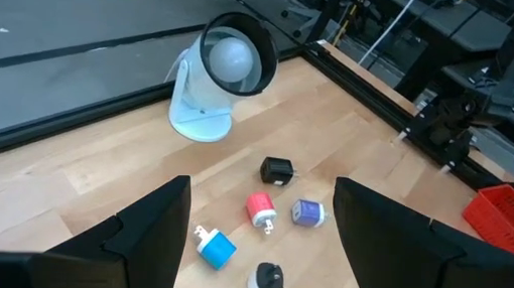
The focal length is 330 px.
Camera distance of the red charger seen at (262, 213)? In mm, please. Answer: 421 millimetres.
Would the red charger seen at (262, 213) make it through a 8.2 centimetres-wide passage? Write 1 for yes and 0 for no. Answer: 1
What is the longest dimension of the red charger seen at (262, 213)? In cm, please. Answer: 5.4 centimetres.
